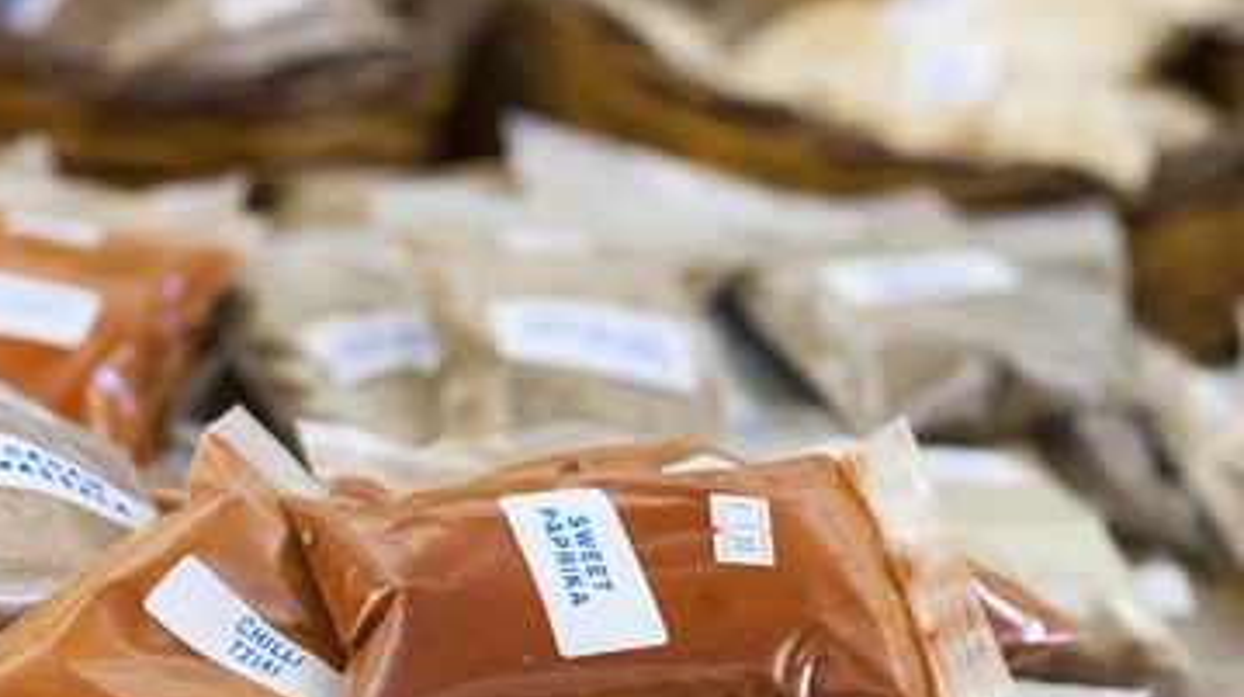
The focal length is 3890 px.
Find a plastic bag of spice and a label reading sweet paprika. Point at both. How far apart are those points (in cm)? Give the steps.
Plastic bag of spice: at (649, 608), depth ≈ 86.7 cm
Label reading sweet paprika: at (583, 570), depth ≈ 87.0 cm
Gap across the image ≈ 1.7 cm
Depth gap = 87.0 - 86.7 = 0.3 cm
Total distance = sqrt(gap across the image^2 + depth gap^2) = sqrt(1.7^2 + 0.3^2) = 1.7 cm
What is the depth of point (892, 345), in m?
1.132
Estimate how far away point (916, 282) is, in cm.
117.2
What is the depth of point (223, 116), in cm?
125.9
